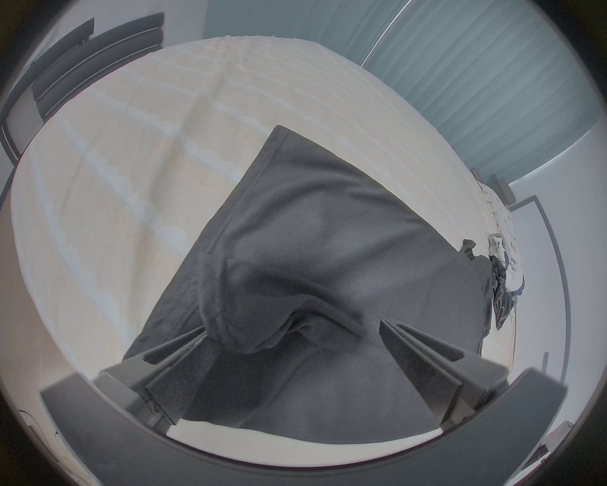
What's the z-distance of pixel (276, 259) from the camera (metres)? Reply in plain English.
From the lens, pixel (276, 259) is about 0.123 m away.
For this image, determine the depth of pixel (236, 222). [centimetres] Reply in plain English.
Measured from the camera, pixel (236, 222) is 12.3 cm away.
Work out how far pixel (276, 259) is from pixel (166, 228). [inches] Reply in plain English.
The Euclidean distance from pixel (276, 259) to pixel (166, 228) measures 3.5 in.
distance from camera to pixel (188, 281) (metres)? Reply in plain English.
From the lens, pixel (188, 281) is about 0.097 m away.
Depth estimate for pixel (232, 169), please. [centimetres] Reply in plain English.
Pixel (232, 169) sits 13.9 cm from the camera.
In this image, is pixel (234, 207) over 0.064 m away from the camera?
yes
